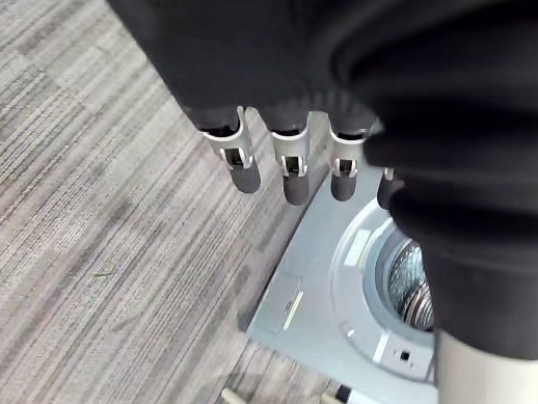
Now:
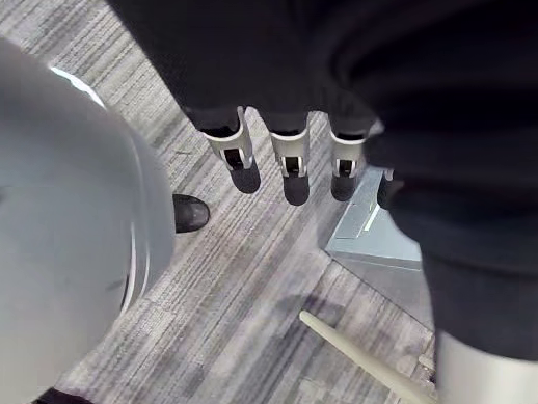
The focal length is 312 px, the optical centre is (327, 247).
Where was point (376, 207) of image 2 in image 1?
[292, 308]
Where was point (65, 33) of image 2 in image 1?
out of view
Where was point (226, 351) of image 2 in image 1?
out of view
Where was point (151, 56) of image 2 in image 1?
on the gripper
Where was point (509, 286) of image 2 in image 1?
on the gripper
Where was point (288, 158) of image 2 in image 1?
on the gripper
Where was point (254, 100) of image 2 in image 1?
on the gripper
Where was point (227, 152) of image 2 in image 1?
on the gripper
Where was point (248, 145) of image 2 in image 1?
on the gripper
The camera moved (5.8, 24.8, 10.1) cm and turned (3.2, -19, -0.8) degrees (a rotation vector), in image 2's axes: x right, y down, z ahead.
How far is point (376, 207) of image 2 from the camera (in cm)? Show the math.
Match in image 1: (292, 308)
Lens distortion: small
Without the rotation = (292, 308) rotated by (-3.2, 19, 0.8) degrees = (396, 328)
Parallax in y = 328 - 207 = 121 px
Pixels from centre = 328 - 247 = 81 px
Depth = (focal length * move down - pixels from centre * move ahead) / parallax = (312 * 24.8 - 81 * 10.1) / 121 = (7737.6 - 818.1) / 121 = 6919.5 / 121 = 57.2 cm
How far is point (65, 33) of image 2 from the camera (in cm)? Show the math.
Match in image 1: out of view, so can't triangulate
Depth ~ 46.7 cm
